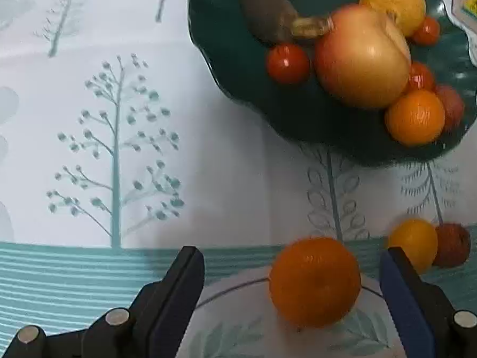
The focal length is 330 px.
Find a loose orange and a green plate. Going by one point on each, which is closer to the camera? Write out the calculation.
Loose orange: pixel (315, 281), depth ≈ 14.3 cm
Green plate: pixel (231, 75), depth ≈ 18.7 cm
Depths: 14.3 < 18.7
Closer: loose orange
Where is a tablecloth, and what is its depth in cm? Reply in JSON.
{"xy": [23, 139], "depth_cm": 16.0}
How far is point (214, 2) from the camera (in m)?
0.207
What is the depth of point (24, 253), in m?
0.139
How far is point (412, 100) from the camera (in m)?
0.188
